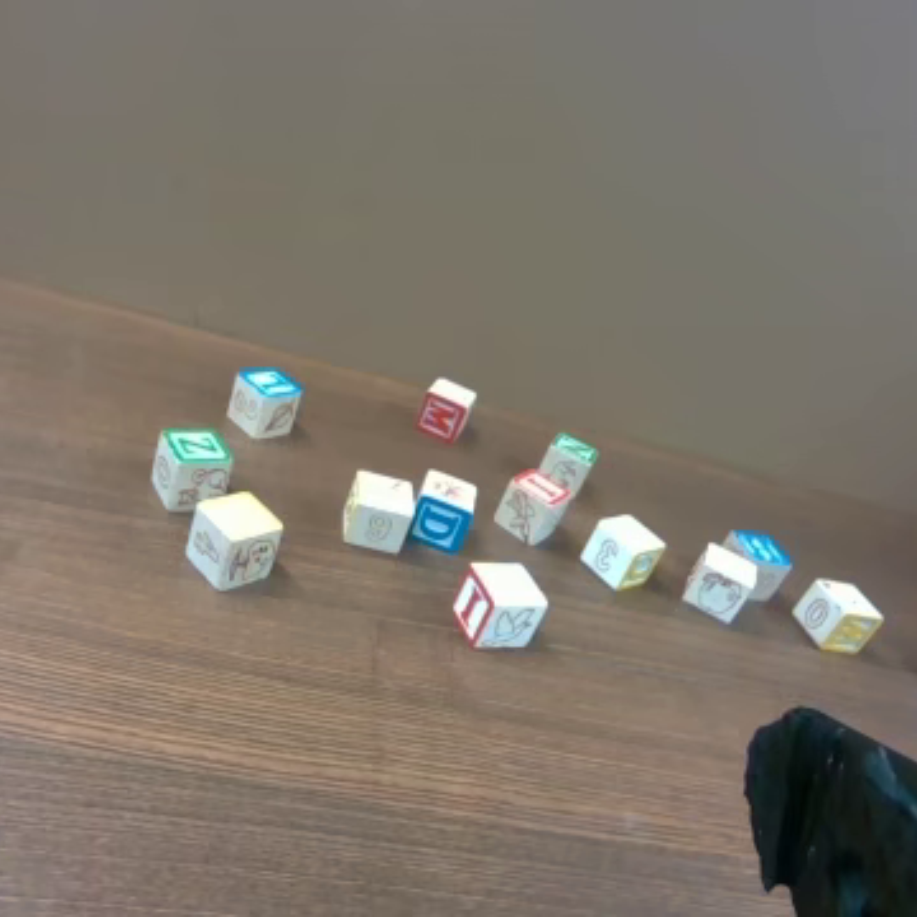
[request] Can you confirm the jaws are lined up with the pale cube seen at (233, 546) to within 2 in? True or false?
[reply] False
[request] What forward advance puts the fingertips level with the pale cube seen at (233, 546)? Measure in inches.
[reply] 9.4 in
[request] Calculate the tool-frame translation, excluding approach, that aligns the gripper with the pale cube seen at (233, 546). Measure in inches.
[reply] Left by 2.4 in, then down by 4.8 in
